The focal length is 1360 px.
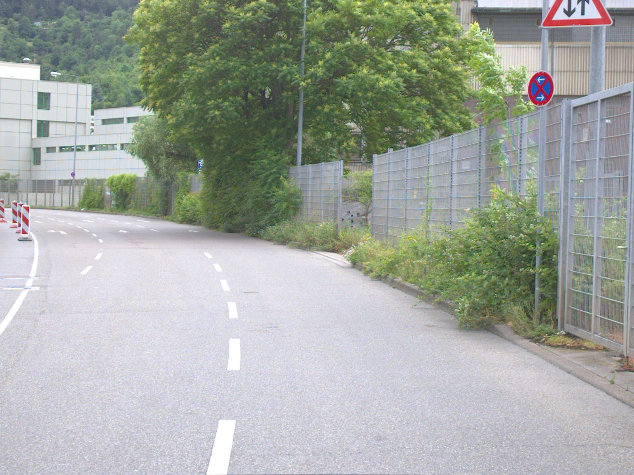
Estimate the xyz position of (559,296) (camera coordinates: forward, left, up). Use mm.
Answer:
(15416, -2751, -666)

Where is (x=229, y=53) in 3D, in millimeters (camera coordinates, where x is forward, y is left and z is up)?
(48867, 3161, 6587)

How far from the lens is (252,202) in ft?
181

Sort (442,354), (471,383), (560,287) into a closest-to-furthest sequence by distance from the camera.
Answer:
(471,383) < (442,354) < (560,287)

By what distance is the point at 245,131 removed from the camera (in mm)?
58638

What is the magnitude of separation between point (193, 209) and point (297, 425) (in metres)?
63.9

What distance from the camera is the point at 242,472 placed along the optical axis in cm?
787

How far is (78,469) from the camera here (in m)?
7.83

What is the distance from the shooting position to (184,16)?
50.2 m

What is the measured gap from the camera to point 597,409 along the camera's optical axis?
1065 cm

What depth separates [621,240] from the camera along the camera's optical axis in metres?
13.4

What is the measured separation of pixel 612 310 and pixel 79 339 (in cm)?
601

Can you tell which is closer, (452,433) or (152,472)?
(152,472)

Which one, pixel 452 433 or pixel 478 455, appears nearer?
pixel 478 455

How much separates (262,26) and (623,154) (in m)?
37.6

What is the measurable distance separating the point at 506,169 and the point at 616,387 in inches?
306

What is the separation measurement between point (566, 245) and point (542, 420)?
5504 mm

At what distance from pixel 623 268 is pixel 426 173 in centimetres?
1373

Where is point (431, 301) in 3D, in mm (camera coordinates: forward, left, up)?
(20529, -1737, -967)

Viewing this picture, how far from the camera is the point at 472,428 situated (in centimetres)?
950

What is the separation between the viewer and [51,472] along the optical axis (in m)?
7.78

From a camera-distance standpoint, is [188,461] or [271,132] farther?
[271,132]

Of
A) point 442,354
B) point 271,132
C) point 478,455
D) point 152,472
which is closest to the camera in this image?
point 152,472
